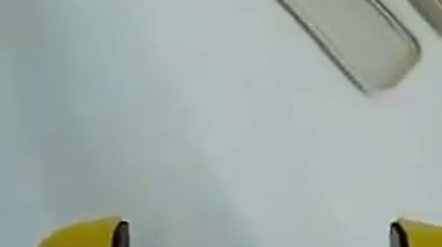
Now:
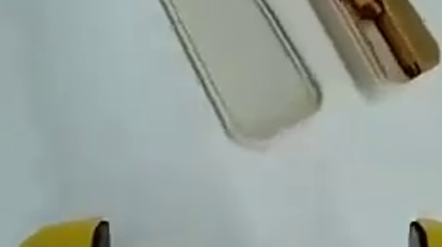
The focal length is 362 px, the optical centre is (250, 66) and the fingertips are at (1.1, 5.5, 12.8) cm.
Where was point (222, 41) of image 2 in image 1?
[332, 15]
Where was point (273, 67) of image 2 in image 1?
[378, 31]
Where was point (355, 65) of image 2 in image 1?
[437, 19]
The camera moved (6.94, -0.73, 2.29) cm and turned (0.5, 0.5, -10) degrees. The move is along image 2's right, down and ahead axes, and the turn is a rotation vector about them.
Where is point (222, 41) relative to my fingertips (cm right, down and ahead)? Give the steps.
Same point in image 1: (332, 15)
Lens distortion: small
With the camera's turn undone = (332, 15) rotated by (-0.5, -0.5, 10) degrees = (336, 33)
Shift in x = 336 - 222 = 114 px
Pixels from centre = 336 - 250 = 86 px
Depth = (focal length * move right - pixels from centre * move ahead) / shift = (362 * 6.94 - 86 * 2.29) / 114 = (2512.28 - 196.94) / 114 = 2315.34 / 114 = 20.3 cm
Right of the camera = (x - centre x) * depth / focal length = (222 - 250) * 20.3 / 362 = -1.6 cm
Down from the camera = (y - centre y) * depth / focal length = (41 - 66) * 20.3 / 362 = -1.4 cm
From the fingertips = (right, down, depth) - fingertips = (-1.6, -1.4, 20.3) - (1.1, 5.5, 12.8) = (-2.7, -6.9, 7.5) cm
Between the fingers? no
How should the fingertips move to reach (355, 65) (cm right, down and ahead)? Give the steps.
Same point in image 1: (437, 19)
Lens distortion: too large to triangulate
Depth by eye: about 20.6 cm
Right of the camera: about 6.2 cm
Down from the camera: about -0.1 cm
From the fingertips = (right, down, depth) - fingertips = (6.2, -0.1, 20.6) - (1.1, 5.5, 12.8) = (5.1, -5.6, 7.8) cm
Between the fingers? no
